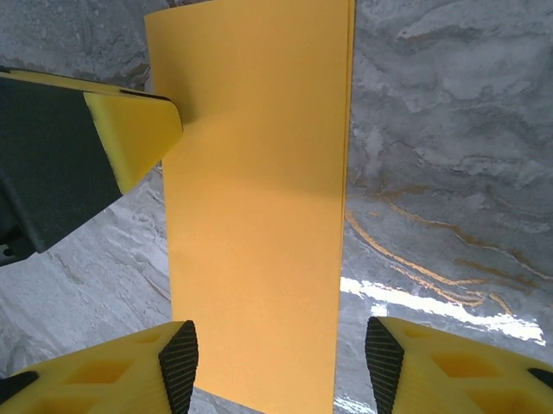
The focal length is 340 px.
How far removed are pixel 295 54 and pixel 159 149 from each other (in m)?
0.062

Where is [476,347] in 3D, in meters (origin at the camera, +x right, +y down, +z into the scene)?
(0.042, 0.030, 0.070)

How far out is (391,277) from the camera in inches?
4.83

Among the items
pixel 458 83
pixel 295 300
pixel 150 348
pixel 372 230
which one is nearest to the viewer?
pixel 150 348

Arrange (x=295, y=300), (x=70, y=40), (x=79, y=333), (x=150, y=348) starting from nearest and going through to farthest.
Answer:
(x=150, y=348), (x=295, y=300), (x=70, y=40), (x=79, y=333)

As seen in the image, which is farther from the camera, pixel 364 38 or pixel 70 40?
pixel 70 40

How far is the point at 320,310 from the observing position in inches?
5.61

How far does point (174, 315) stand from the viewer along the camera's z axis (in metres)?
0.196

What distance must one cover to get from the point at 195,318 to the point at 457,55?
0.170 metres

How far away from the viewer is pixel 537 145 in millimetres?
92

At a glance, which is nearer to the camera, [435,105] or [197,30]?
[435,105]

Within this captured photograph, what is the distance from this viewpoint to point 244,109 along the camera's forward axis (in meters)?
0.137

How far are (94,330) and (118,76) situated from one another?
7.45 inches

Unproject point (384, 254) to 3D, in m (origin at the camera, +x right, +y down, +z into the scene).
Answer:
(0.039, 0.017, 0.122)

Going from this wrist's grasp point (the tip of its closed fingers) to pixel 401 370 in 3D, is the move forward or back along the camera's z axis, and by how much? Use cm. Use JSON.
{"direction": "back", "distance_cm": 2.4}

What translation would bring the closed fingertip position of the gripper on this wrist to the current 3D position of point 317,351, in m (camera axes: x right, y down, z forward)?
(0.017, 0.028, 0.055)

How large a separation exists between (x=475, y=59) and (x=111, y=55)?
0.535ft

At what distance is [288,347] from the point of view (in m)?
0.157

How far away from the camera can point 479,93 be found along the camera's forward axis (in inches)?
3.76

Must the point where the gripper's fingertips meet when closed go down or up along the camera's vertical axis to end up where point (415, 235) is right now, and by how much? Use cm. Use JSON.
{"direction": "up", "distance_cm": 2.6}

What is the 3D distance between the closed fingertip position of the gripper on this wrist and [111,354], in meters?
0.043

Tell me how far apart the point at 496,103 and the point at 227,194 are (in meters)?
0.105

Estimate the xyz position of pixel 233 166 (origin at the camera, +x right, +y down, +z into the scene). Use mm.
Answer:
(-19, -18, 147)

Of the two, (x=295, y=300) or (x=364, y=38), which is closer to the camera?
(x=364, y=38)

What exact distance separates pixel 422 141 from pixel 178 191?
11.5 centimetres

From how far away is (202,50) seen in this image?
0.140 m

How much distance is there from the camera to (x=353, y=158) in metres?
0.119
